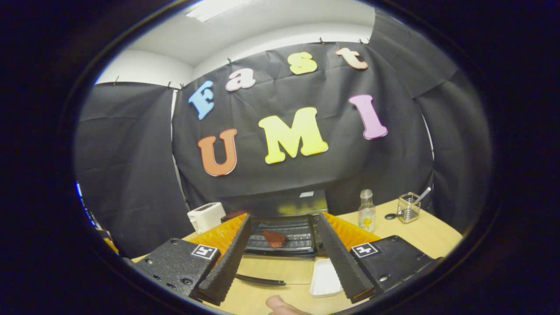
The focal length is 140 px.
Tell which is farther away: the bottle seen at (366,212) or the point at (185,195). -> The point at (185,195).
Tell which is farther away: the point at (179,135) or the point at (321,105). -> The point at (179,135).
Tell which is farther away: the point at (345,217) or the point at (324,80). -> The point at (324,80).
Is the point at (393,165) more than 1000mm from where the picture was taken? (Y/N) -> N.
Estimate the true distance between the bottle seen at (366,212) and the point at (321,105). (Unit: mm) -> About 663mm.
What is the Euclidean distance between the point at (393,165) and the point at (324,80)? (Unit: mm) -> About 725mm.
